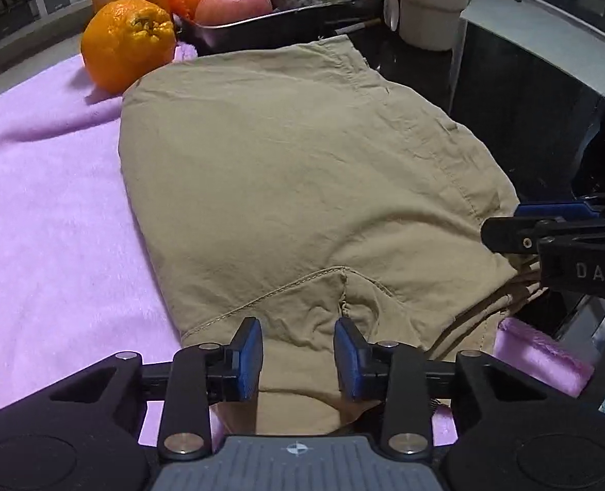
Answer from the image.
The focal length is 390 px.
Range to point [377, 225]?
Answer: about 17.4 centimeters
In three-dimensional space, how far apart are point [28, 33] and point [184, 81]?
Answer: about 197.3 centimeters
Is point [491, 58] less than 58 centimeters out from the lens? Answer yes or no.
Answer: yes
